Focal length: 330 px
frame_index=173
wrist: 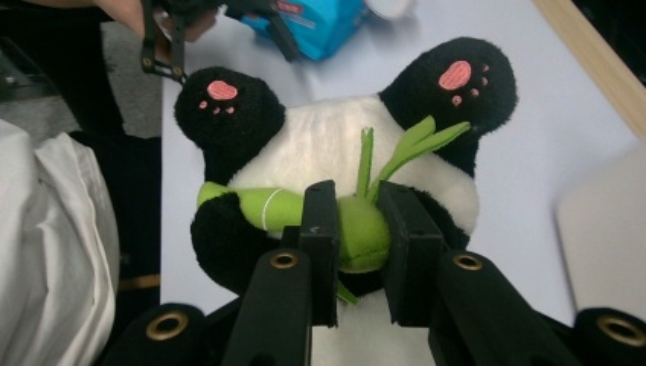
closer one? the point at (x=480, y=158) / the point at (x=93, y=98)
the point at (x=480, y=158)

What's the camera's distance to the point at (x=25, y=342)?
27.0 centimetres

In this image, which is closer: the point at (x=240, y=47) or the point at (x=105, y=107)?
the point at (x=240, y=47)

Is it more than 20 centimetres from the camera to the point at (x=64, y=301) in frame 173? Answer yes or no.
yes

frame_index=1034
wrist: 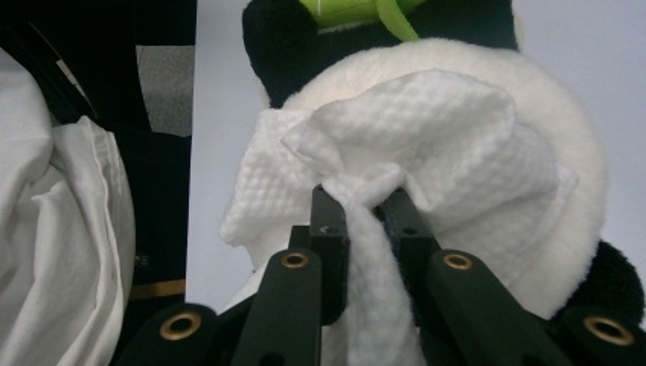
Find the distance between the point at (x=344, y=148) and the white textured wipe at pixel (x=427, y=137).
2.4 centimetres

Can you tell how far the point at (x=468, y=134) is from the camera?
8.8 centimetres

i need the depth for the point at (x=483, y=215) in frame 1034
9.3 centimetres

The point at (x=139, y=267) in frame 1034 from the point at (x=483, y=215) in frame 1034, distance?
29.1 centimetres

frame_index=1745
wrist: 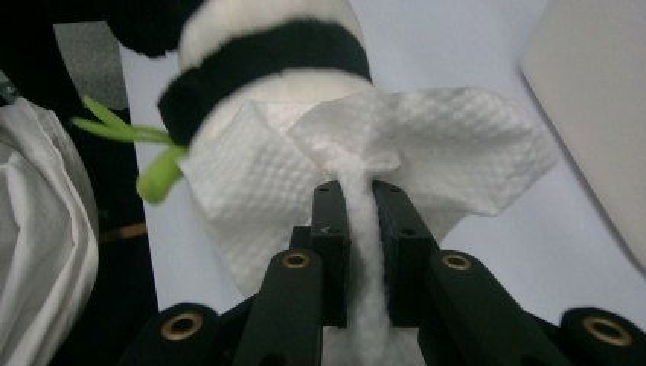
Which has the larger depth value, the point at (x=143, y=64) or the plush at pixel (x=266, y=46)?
the point at (x=143, y=64)

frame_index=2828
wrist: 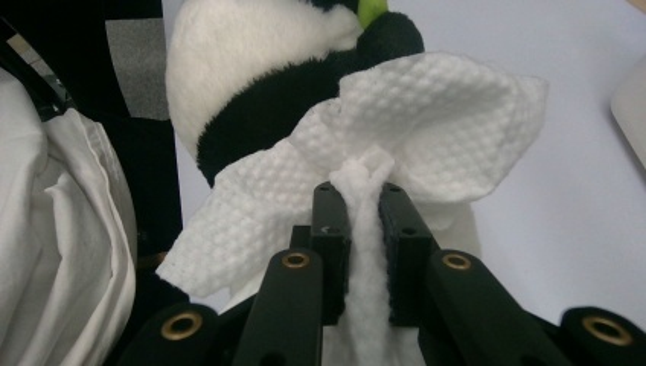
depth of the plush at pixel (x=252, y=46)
13.4 centimetres

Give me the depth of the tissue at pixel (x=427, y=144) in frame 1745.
10.2 centimetres

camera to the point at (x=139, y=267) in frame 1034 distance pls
28.8 centimetres

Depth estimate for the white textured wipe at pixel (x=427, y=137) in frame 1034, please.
9.1 centimetres

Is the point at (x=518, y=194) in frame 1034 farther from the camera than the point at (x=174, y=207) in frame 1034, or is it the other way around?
the point at (x=174, y=207) in frame 1034

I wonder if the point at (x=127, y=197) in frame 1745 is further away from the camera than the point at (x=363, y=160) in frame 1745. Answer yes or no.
yes

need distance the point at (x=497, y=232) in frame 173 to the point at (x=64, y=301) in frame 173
39.3 centimetres

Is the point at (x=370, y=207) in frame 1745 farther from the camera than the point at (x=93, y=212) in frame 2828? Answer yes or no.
no

